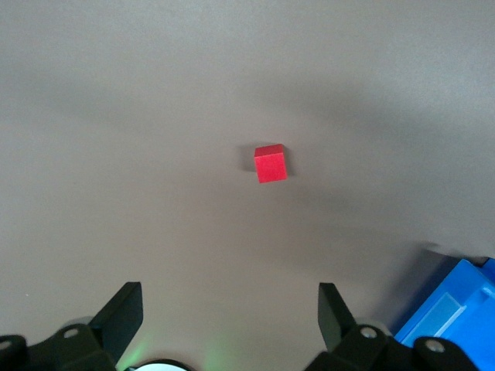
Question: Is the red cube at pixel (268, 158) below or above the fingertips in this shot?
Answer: above

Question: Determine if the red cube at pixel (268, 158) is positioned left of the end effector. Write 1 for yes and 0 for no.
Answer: 0

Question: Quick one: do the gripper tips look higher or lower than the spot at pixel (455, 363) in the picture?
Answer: higher

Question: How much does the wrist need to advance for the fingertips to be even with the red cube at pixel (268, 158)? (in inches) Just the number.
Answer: 7.5

